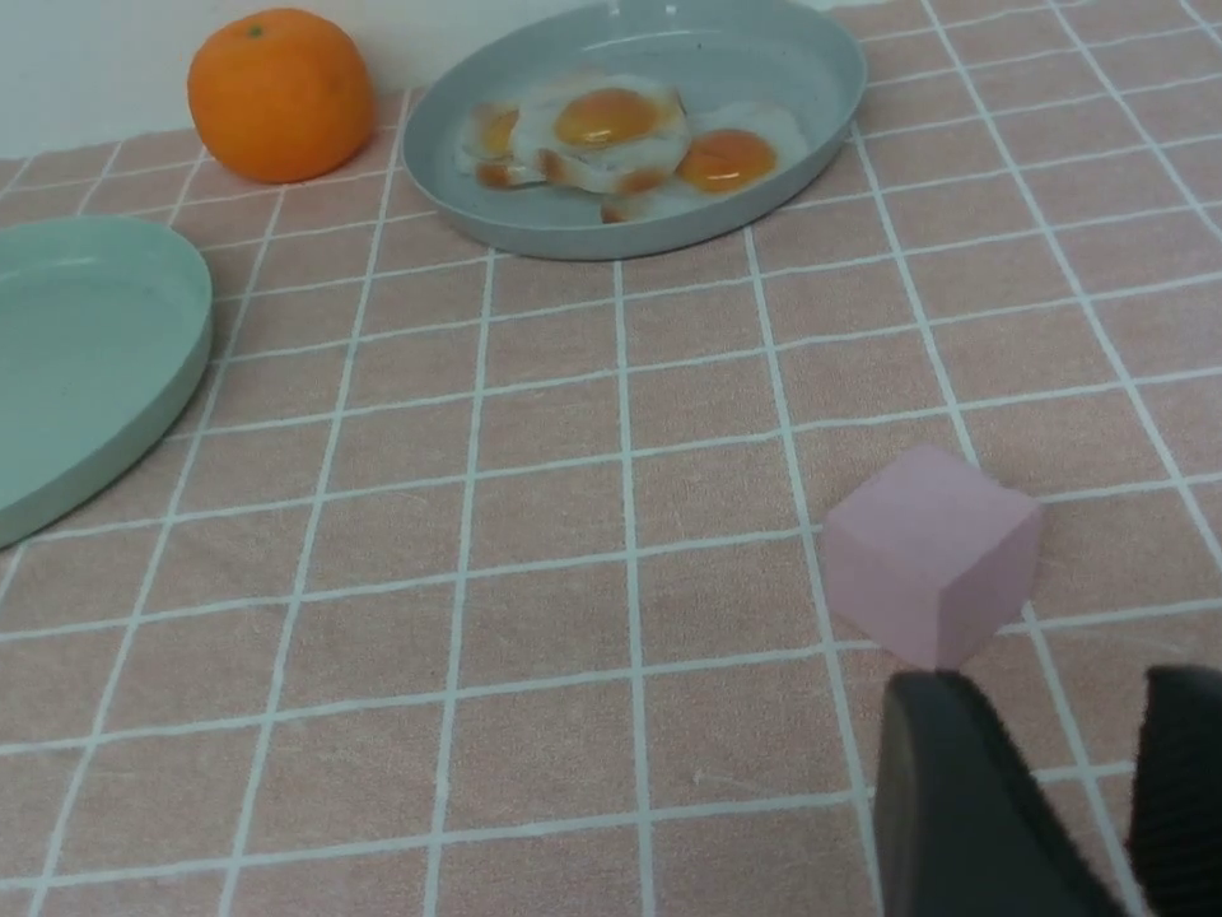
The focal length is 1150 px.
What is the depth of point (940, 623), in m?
0.256
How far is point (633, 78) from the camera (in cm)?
47.8
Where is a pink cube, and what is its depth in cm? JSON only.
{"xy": [933, 553], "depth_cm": 25.4}
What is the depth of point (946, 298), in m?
0.372
